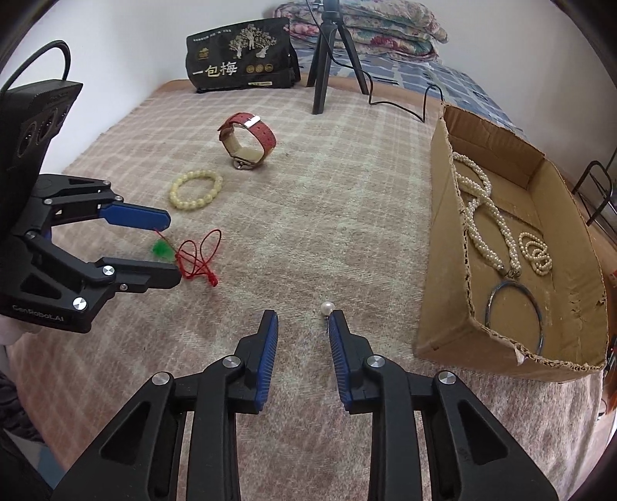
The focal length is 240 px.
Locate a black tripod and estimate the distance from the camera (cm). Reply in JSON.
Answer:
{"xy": [324, 54], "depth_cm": 24.4}

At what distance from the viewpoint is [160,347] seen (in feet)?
0.411

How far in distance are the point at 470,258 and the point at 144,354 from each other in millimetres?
241

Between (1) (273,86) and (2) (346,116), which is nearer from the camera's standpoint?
(2) (346,116)

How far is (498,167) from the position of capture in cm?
20.1

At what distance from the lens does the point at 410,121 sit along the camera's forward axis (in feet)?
0.903

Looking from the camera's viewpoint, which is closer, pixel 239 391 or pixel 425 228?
pixel 239 391

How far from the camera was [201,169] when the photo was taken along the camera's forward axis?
0.220m

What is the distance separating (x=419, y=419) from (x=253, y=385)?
0.343ft

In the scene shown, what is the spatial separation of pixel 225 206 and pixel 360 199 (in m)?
0.111

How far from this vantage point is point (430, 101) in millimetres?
335

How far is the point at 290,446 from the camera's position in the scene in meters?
0.096

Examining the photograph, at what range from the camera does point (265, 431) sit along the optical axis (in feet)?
0.330

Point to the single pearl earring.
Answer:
[327,307]

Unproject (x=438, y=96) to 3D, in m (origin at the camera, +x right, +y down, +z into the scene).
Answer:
(0.332, -0.394, 0.415)

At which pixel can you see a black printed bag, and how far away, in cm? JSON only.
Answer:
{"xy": [239, 58], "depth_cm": 31.4}

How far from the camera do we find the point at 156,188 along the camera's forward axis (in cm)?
20.8

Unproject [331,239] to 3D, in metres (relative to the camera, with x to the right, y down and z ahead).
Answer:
(0.020, -0.011, 0.165)

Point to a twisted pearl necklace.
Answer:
(482, 208)

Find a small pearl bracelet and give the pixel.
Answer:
(535,254)

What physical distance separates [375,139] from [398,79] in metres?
0.444

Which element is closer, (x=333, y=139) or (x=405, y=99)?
(x=333, y=139)

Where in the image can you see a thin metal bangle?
(515, 314)
